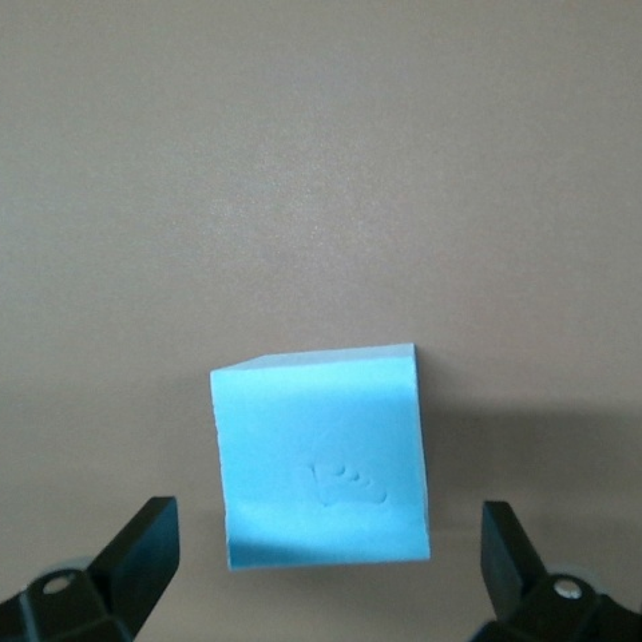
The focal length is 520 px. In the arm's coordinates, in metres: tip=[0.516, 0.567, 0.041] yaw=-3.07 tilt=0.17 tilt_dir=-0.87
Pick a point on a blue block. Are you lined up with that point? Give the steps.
Blue block: pixel (318, 428)
Spot straight below the gripper: (334, 511)
Gap right in the image ≈ -0.002 m
Gap up in the image ≈ 0.030 m
Image right, in the arm's axes = (cos(yaw), sin(yaw)) = (cos(-3.07), sin(-3.07)) = (-0.997, -0.072)
Image up, in the arm's axes = (-sin(yaw), cos(yaw)) = (0.072, -0.997)
Move = gap right × image right + gap up × image up = -0.002 × (-0.997, -0.072) + 0.030 × (0.072, -0.997) = (0.004, -0.030) m
Goal = tip + move = (0.516, 0.567) + (0.004, -0.030) = (0.520, 0.537) m
Distance to move = √(0.004² + (-0.030)²) = 0.030 m
Lined up (within 0.02 m)? 0.030 ≥ 0.02, so no
